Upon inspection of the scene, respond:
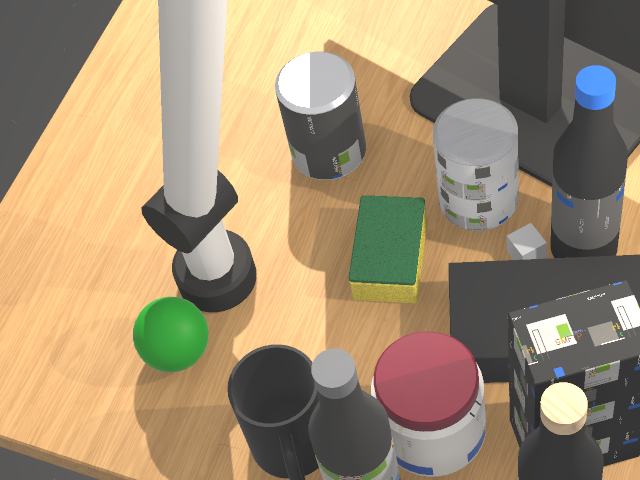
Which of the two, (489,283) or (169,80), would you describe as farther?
(489,283)

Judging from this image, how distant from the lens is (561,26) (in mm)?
1146

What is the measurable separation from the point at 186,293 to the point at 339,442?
0.294 meters

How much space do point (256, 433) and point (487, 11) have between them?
0.546 metres

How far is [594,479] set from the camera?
894 mm

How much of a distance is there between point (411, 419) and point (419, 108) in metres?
0.388

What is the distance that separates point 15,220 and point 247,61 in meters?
0.290

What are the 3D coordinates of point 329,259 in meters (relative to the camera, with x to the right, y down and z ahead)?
(0.009, 0.018, 1.195)

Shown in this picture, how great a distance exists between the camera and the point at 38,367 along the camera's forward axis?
117.2cm

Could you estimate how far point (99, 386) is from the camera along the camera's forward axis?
3.782 ft

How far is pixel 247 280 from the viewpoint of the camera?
1.165 metres

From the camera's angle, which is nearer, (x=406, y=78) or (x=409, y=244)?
(x=409, y=244)

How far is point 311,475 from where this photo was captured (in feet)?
3.540

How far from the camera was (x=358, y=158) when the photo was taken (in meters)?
1.238

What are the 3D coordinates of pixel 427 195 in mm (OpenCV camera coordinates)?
(102, -42, 1220)

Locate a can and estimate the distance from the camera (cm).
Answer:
(321, 115), 115.9 cm

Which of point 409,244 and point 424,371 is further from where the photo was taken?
point 409,244

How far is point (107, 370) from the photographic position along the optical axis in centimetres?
116.1
